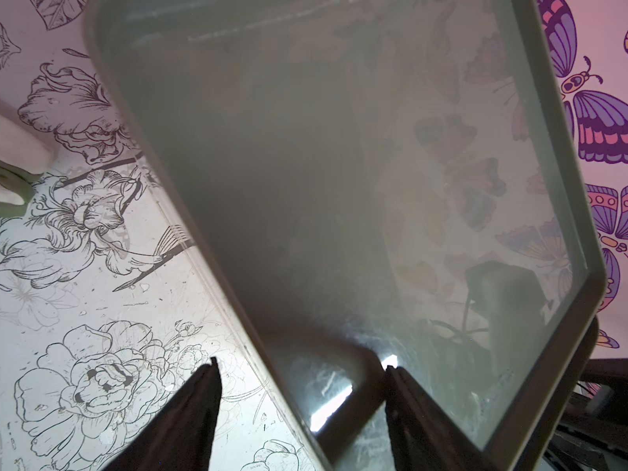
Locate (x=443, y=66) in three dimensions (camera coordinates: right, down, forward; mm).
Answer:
(55, -68, 115)

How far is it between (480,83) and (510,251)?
79mm

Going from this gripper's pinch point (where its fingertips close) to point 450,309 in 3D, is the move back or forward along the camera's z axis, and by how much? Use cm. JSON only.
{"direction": "forward", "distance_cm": 2.4}

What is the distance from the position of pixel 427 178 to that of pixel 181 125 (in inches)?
3.66

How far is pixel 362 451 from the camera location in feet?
0.312

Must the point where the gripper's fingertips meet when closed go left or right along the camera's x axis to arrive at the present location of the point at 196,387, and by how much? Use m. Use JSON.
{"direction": "left", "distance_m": 0.031}

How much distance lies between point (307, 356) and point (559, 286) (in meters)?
0.162

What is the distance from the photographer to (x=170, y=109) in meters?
0.068

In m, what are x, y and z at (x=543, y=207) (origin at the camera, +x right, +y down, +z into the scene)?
(0.127, -0.015, 0.153)

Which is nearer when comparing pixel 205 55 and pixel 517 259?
pixel 205 55

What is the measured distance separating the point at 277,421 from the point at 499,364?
0.243m

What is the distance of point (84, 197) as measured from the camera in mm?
215

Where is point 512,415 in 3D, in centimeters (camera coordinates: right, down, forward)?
(9.5, 8.1, 13.3)

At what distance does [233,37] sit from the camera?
0.074 meters

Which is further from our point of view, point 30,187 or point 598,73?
point 598,73

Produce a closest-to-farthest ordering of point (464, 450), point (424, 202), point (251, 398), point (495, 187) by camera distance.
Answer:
point (464, 450) < point (424, 202) < point (495, 187) < point (251, 398)

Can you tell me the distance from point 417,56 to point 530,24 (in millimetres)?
83

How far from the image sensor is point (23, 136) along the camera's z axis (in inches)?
7.36

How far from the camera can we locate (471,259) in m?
0.126

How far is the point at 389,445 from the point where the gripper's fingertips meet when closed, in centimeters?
3.8

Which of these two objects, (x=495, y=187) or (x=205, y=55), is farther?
(x=495, y=187)

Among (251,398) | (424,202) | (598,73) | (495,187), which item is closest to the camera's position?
(424,202)

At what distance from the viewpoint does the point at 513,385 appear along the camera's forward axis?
0.139 metres

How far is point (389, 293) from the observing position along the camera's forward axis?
105mm

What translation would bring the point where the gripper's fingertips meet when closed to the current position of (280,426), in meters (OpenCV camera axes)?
(-0.034, 0.148, 0.198)

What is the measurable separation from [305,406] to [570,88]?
69.7 cm

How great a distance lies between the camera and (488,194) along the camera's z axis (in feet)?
0.429
